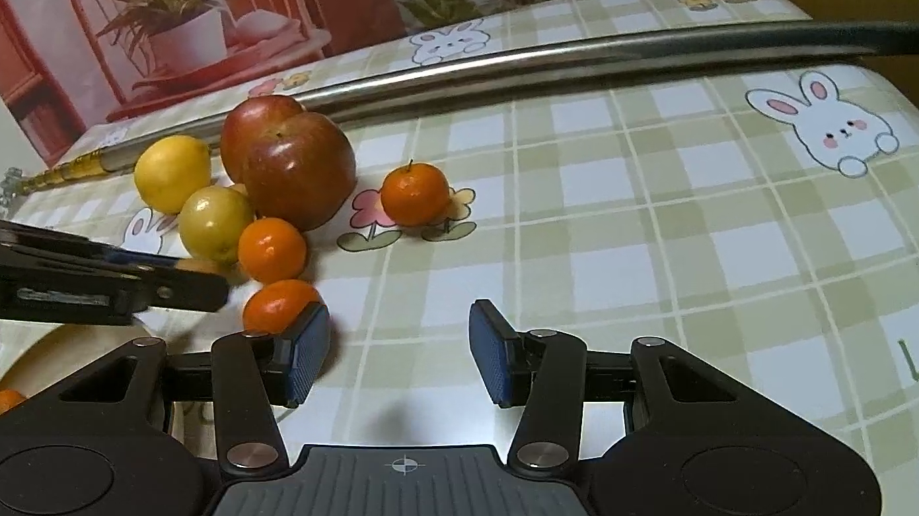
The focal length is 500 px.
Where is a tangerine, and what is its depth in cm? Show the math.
Location: (415, 191)
Edges: (380, 201), (449, 186)
Apparent size = √((449 - 380)² + (201 - 186)²) = 71 px
Actual size ≈ 3.6 cm
Depth = focal length · actual size / apparent size = 500 · 3.6 / 71 = 25.4 cm
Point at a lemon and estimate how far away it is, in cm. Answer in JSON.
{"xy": [174, 167], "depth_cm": 33.2}
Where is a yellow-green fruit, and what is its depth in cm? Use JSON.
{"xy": [214, 218], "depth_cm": 26.3}
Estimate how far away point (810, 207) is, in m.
0.171
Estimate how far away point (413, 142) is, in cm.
32.1
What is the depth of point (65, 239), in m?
0.209
